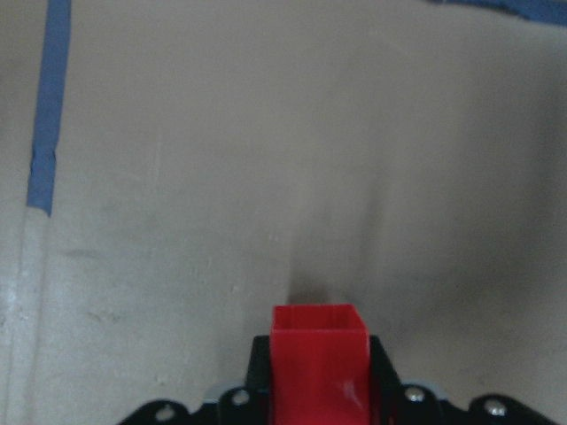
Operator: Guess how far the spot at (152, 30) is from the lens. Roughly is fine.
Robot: The depth is 6 inches.
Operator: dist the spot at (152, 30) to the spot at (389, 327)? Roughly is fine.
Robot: The distance is about 6 inches.
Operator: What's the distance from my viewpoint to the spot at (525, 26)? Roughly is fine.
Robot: About 6 inches from the camera.
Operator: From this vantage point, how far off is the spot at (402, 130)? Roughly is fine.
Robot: That's 7 inches.
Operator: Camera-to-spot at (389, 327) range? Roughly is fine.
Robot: About 7 inches from the camera.
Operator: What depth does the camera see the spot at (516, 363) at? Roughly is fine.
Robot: Around 7 inches.
